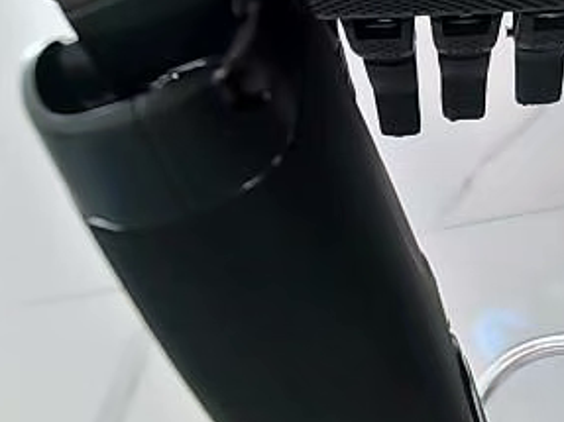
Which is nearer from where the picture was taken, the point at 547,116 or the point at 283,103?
the point at 283,103

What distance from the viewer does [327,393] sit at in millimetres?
74

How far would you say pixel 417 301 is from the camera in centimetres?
7.4

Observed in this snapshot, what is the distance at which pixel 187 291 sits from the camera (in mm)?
67

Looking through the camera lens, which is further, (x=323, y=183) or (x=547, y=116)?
(x=547, y=116)

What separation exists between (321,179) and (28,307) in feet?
2.81

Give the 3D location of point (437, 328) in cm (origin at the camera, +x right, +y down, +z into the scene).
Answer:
(2.0, 1.6, 7.6)

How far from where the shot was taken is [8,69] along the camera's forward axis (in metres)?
0.90

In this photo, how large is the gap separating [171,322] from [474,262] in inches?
22.94

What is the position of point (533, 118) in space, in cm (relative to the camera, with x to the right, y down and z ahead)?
(26.1, -9.6, 57.9)

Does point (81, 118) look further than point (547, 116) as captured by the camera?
No

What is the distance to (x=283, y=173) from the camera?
61 millimetres

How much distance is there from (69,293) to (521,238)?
56.3 cm

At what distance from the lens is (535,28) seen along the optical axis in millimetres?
126

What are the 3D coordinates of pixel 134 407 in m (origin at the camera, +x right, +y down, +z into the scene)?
(-0.168, 0.232, 0.770)

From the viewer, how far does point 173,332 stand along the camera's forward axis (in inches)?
2.78

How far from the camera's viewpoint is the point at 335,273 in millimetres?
66

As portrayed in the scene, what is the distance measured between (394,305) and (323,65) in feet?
0.10

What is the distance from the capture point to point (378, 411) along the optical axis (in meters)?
0.07
